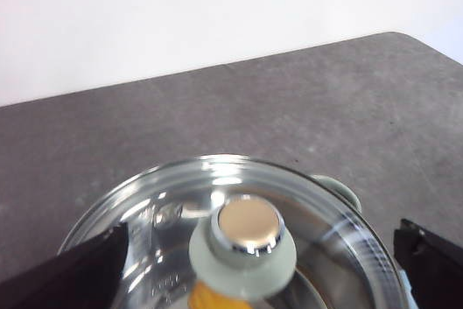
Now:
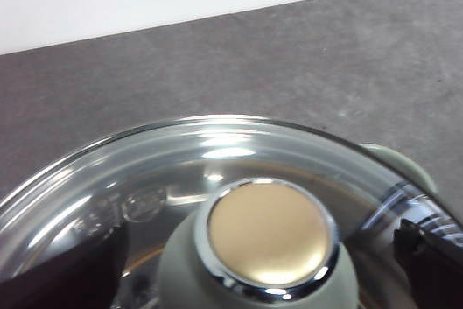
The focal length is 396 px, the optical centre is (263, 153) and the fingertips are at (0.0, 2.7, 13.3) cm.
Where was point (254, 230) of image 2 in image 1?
[241, 222]
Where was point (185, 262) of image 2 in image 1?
[204, 241]
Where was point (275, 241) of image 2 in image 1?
[252, 228]
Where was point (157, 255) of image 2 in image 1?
[178, 248]
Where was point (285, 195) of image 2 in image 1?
[258, 205]
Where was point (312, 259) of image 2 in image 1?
[269, 237]
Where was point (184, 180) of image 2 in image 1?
[195, 198]
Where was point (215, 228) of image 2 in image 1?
[222, 221]
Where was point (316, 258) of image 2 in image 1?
[271, 236]
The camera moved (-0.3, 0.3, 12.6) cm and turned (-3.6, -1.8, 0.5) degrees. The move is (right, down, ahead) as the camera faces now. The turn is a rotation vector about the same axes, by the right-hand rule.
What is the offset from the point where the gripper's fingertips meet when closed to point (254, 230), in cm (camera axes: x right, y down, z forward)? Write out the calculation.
Same point in image 1: (241, 222)
Lens distortion: small
Without the rotation = (241, 222) rotated by (3.6, 1.8, -0.5) degrees = (254, 197)
Parallax in y = 197 - 230 = -33 px
Pixels from centre = 197 - 153 = 44 px
Depth = (focal length * move down - pixels from centre * move ahead) / parallax = (396 * 0.3 - 44 * 12.6) / (-33) = (118.8 - 554.4) / (-33) = -435.6 / (-33) = 13.2 cm
Right of the camera = (x - centre x) * depth / focal length = (254 - 263) * 13.2 / 396 = -0.3 cm
Down from the camera = (y - centre y) * depth / focal length = (230 - 153) * 13.2 / 396 = 2.6 cm
Offset = (right, down, depth) - fingertips = (-0.3, 2.6, 13.2) - (0.0, 2.7, 13.3) = (-0.3, -0.1, -0.1) cm
Between the fingers? yes
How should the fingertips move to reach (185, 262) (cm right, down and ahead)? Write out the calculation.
Same point in image 1: (204, 241)
Lens distortion: small
Without the rotation = (204, 241) rotated by (3.6, 1.8, -0.5) degrees = (218, 215)
Parallax in y = 215 - 262 = -47 px
Pixels from centre = 215 - 153 = 62 px
Depth = (focal length * move down - pixels from centre * move ahead) / parallax = (396 * 0.3 - 62 * 12.6) / (-47) = (118.8 - 781.2) / (-47) = -662.4 / (-47) = 14.1 cm
Right of the camera = (x - centre x) * depth / focal length = (185 - 263) * 14.1 / 396 = -2.8 cm
Down from the camera = (y - centre y) * depth / focal length = (262 - 153) * 14.1 / 396 = 3.9 cm
Offset = (right, down, depth) - fingertips = (-2.8, 3.9, 14.1) - (0.0, 2.7, 13.3) = (-2.8, 1.2, 0.8) cm
Between the fingers? maybe
